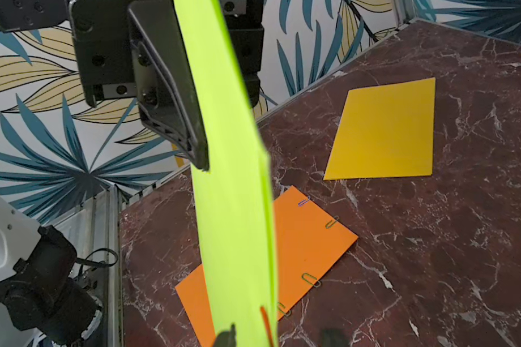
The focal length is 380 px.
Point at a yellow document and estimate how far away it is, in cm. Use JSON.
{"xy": [385, 127], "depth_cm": 59.2}
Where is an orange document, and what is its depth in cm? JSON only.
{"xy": [313, 238], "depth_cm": 48.5}
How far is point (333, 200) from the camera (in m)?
0.522
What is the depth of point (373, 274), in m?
0.418
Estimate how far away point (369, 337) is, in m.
0.371
